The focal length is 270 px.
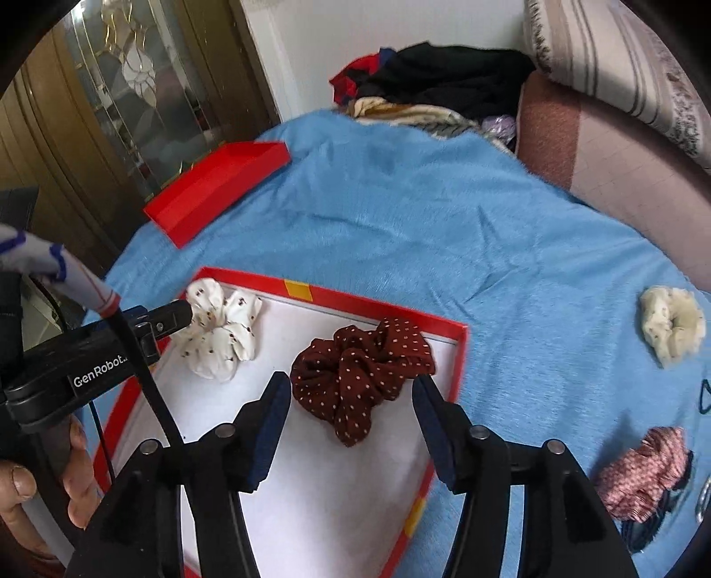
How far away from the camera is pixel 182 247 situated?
325mm

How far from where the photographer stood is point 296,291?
224 millimetres

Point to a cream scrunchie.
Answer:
(671, 327)

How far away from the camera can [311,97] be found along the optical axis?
0.787 metres

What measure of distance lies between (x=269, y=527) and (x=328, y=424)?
0.294 feet

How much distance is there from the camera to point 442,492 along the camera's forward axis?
0.140 metres

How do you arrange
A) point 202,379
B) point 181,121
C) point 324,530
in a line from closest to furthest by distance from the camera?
point 324,530 < point 202,379 < point 181,121

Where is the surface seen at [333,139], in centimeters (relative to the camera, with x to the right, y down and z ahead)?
(-3.1, -28.5, 40.6)

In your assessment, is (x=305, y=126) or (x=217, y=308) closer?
(x=217, y=308)

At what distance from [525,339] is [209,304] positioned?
0.265m

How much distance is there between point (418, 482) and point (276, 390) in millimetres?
115

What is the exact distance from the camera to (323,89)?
0.729 metres

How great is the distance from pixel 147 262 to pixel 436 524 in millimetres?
469

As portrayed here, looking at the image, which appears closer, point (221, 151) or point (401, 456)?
point (401, 456)

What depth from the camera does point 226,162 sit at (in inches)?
19.13

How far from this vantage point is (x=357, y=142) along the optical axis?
384 millimetres

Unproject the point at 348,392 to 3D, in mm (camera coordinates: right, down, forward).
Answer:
(-2, 48, 145)

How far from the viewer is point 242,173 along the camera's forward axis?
1.128 feet
